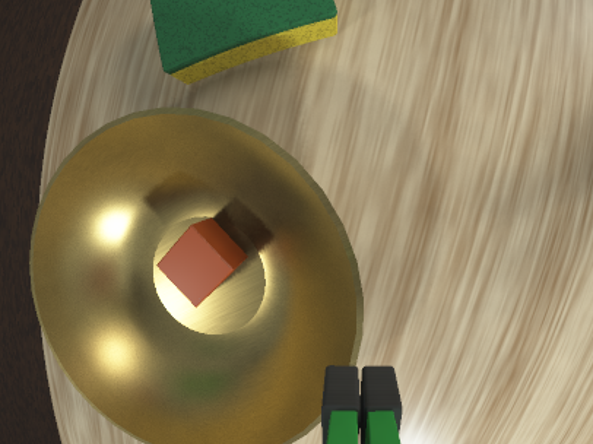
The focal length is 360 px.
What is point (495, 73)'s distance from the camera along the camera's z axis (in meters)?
0.184

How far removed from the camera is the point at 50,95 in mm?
1021

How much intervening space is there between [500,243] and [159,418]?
23.8cm

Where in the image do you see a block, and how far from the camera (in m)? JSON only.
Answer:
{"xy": [200, 260], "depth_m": 0.182}

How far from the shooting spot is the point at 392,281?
0.681 feet

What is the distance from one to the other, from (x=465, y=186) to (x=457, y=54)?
0.081 metres

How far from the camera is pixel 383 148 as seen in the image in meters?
0.199

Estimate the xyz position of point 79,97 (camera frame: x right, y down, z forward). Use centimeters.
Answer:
(-15.7, -9.2, 21.8)

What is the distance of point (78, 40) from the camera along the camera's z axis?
0.213 m

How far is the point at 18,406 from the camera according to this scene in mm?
1250

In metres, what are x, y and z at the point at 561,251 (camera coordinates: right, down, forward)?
(0.174, 0.016, 0.191)

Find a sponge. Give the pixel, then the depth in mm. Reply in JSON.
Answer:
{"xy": [241, 6], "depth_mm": 167}

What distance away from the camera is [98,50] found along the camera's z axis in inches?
8.36

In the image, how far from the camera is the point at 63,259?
0.186 metres

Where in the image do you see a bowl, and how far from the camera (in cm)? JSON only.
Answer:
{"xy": [148, 332], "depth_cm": 21.9}

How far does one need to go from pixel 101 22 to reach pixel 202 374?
257mm
